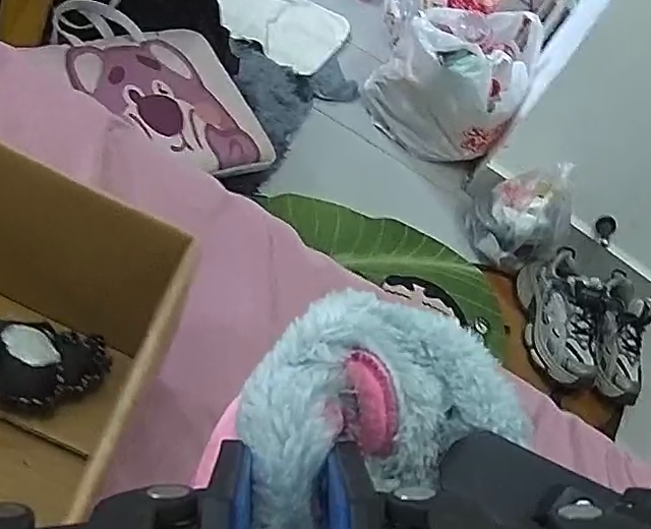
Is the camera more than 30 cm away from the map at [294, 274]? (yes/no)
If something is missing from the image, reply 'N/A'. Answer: N/A
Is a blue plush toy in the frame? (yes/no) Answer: yes
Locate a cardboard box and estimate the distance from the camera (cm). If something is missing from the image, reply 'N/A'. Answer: [137, 372], 25.5 cm
